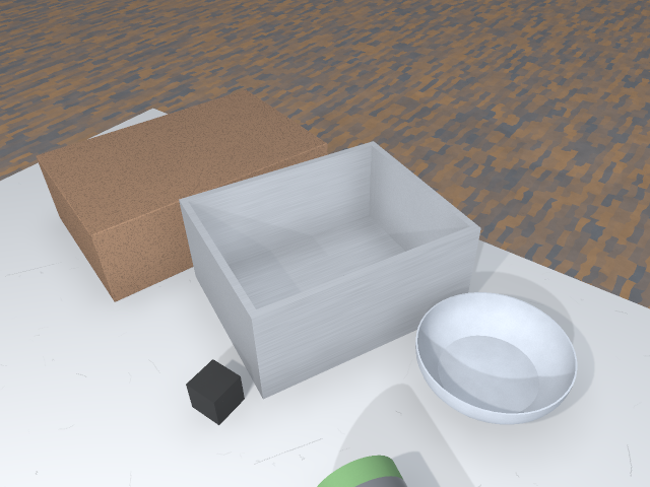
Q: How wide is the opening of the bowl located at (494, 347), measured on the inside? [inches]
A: 5 inches
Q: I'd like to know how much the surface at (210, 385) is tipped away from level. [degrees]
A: 0 deg
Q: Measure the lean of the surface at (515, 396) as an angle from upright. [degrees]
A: 90 deg
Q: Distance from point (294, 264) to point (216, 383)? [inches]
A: 7 inches
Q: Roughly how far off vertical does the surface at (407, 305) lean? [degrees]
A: 0 deg
